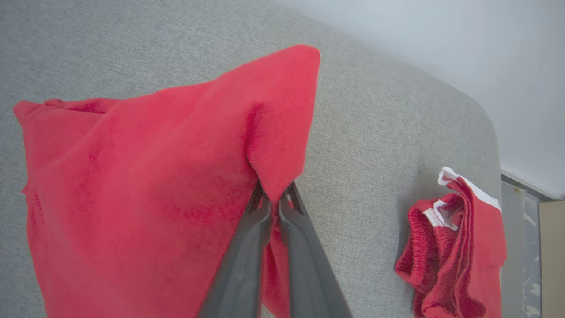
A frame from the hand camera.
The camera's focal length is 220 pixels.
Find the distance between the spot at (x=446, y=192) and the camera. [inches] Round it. 11 inches
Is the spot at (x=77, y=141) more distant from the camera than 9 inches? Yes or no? No
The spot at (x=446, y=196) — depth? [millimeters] 217 millimeters
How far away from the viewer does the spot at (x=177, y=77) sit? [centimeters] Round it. 22 centimeters
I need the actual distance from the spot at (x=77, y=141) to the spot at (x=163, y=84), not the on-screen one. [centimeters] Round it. 9 centimeters
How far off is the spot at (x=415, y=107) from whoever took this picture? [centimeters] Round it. 30 centimeters
